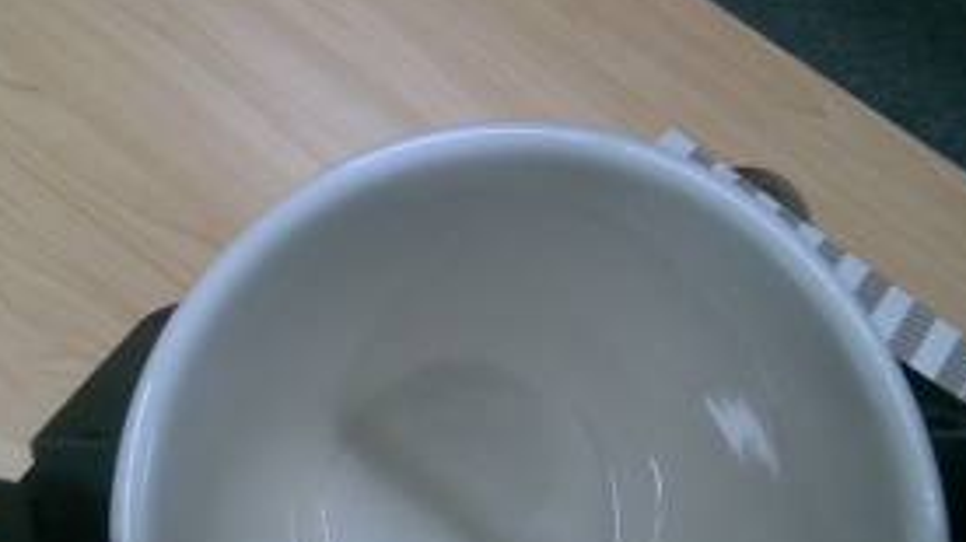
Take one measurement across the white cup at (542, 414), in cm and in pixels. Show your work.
Real size ≈ 7.2 cm
Edge pixels: (131, 414), (915, 414)
Size in pixels = 915 - 131 = 784 px
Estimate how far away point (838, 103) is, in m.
0.353
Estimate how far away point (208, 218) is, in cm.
31.7
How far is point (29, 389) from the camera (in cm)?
29.1
